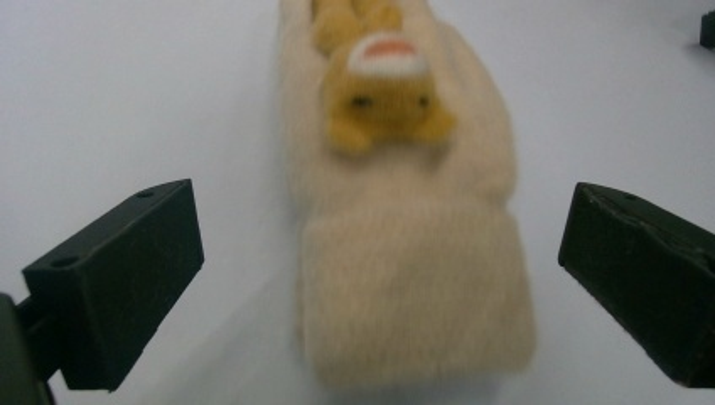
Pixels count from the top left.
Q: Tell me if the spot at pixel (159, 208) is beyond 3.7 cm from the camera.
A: Yes.
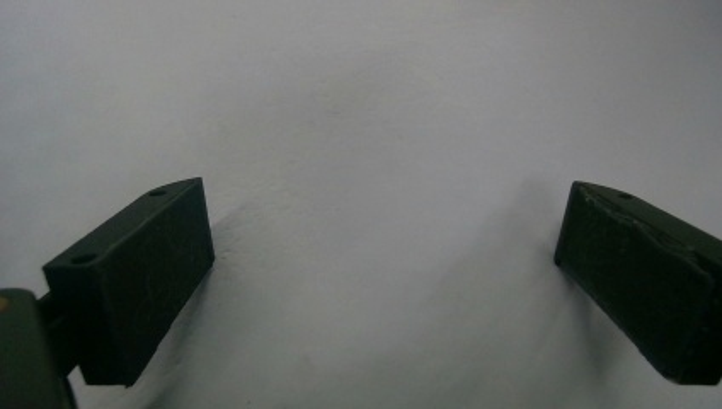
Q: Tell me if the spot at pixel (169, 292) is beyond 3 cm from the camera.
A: Yes.
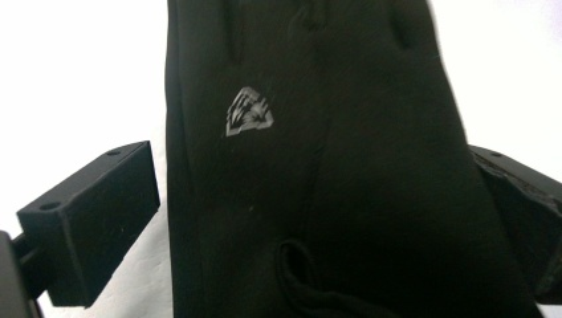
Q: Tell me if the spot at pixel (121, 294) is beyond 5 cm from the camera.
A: Yes.
